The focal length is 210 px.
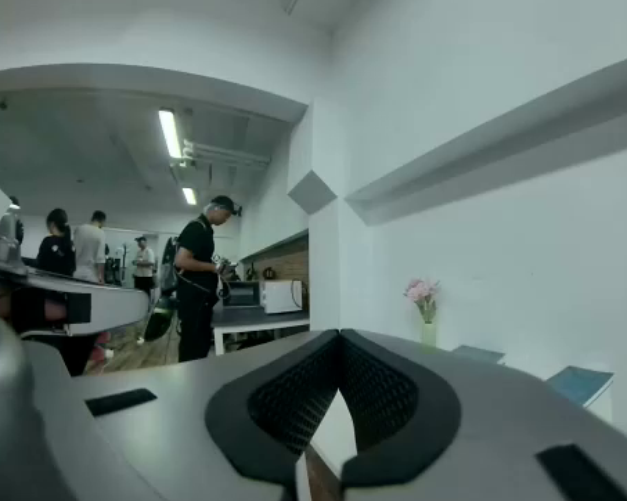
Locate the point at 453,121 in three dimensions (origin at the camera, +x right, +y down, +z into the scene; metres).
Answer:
(0.412, -0.386, 0.466)

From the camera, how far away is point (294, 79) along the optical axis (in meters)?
1.09

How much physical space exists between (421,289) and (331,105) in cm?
115.4

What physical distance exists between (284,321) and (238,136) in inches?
104.86

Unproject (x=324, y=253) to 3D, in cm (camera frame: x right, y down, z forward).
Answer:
(6.1, 2.1, 117.5)

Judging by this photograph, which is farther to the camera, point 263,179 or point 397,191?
point 263,179

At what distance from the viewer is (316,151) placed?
3.348ft

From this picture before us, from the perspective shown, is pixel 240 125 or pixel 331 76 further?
pixel 240 125

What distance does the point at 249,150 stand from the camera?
10.195ft

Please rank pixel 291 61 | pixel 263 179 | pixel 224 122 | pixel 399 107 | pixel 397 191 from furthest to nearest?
1. pixel 263 179
2. pixel 224 122
3. pixel 291 61
4. pixel 397 191
5. pixel 399 107

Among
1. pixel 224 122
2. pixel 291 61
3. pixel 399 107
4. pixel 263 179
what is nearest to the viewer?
pixel 399 107

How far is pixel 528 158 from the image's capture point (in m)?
0.38

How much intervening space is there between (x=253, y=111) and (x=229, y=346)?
8.844 ft

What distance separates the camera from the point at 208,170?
11.683ft

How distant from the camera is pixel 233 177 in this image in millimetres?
3893

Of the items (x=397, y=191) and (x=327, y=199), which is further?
(x=327, y=199)

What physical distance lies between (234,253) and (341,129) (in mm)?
4843

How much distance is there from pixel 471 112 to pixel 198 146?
3.36 meters

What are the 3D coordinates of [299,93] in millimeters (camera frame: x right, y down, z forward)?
(-117, -977, 1105)

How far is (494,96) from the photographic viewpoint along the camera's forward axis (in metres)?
0.34

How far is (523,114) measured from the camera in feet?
1.02

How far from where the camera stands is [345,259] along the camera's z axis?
1.03 meters

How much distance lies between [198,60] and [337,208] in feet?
3.89
